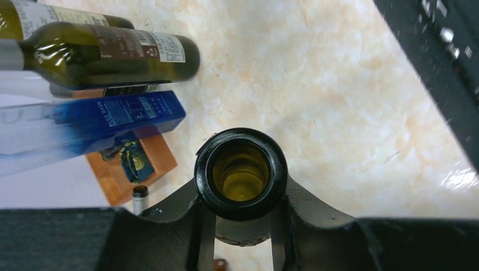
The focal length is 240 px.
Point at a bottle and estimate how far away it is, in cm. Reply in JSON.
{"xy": [87, 56], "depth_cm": 25.7}
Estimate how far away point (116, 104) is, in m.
0.357
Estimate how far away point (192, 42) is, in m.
0.399
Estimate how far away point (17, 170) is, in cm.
28.2
